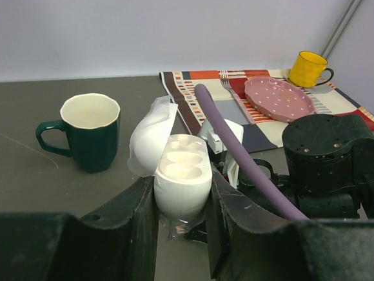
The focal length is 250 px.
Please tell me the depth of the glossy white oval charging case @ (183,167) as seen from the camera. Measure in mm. 106 millimetres
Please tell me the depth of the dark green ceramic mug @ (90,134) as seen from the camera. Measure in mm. 347 millimetres
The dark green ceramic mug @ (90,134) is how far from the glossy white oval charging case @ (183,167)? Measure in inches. 10.7 inches
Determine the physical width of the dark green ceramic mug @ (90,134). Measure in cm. 10.0 centimetres
